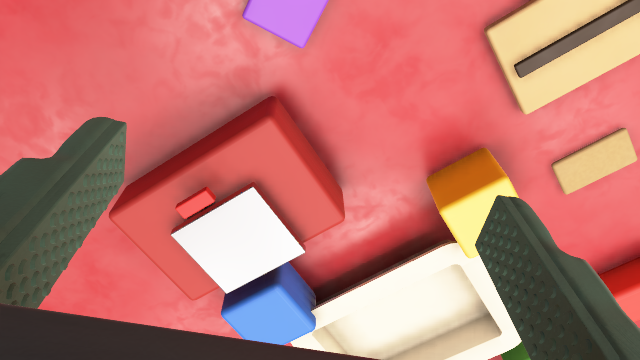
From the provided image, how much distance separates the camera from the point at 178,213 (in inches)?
21.39

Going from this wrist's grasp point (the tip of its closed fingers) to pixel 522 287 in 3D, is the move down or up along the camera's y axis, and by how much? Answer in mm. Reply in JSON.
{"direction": "down", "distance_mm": 26}

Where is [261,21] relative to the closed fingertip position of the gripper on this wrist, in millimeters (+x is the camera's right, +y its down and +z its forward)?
(-56, -161, 349)

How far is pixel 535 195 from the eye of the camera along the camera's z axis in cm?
62.2

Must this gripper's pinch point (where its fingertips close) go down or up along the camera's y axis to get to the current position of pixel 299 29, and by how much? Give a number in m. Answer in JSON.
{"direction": "up", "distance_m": 0.154}

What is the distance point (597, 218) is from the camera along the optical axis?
0.64 m

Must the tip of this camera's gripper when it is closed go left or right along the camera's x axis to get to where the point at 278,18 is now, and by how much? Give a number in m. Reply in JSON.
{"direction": "left", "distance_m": 0.039}

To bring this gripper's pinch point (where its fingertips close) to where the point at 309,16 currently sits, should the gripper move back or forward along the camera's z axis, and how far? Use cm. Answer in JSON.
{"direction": "forward", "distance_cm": 34.8}

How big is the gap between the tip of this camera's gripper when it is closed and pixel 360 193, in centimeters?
46.7

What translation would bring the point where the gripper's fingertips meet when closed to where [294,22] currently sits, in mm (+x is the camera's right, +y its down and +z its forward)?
(-23, -160, 350)

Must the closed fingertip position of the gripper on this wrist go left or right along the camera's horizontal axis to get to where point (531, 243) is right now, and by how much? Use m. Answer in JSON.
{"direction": "right", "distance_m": 0.057}

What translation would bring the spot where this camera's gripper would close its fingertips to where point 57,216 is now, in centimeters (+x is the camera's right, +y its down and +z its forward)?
(-5.1, 0.5, -5.1)

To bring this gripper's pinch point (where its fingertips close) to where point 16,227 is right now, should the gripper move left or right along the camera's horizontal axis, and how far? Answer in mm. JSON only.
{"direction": "left", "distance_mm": 54}

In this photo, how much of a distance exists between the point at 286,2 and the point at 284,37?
3.4 cm

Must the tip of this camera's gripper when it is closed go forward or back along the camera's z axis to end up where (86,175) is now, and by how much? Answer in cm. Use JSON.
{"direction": "back", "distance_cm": 3.7}

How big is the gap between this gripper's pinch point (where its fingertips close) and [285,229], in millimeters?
389

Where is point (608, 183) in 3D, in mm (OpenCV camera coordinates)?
(353, 4, 615)

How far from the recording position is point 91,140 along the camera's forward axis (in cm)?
12.6

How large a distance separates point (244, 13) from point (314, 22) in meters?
0.07
